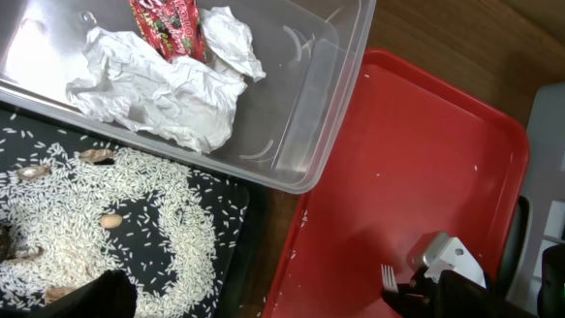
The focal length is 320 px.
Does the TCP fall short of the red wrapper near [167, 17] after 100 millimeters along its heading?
yes
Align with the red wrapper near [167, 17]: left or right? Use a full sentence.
Relative to the gripper, the red wrapper near [167, 17] is on the left.
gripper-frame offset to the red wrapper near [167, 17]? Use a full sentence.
Measured from the fingertips in the tool frame, the red wrapper near [167, 17] lies 102 millimeters left, 76 millimeters up and 231 millimeters forward.
